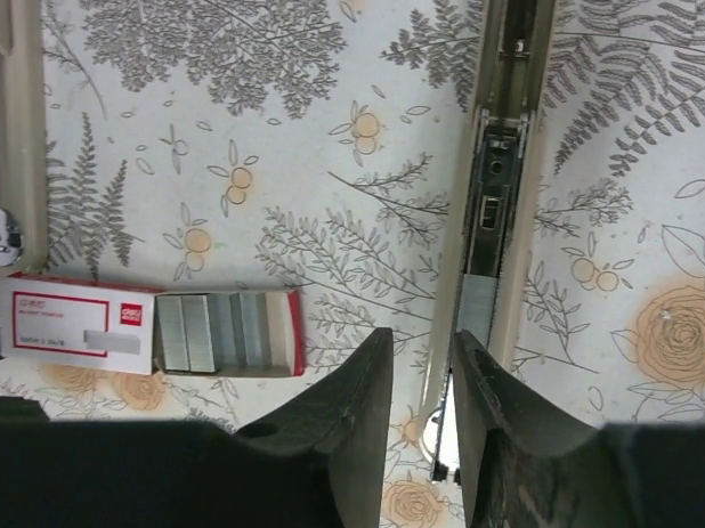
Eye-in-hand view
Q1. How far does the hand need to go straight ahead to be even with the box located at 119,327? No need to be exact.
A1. Around 4 centimeters to go.

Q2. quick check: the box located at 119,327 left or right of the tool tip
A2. Going by the photo, left.

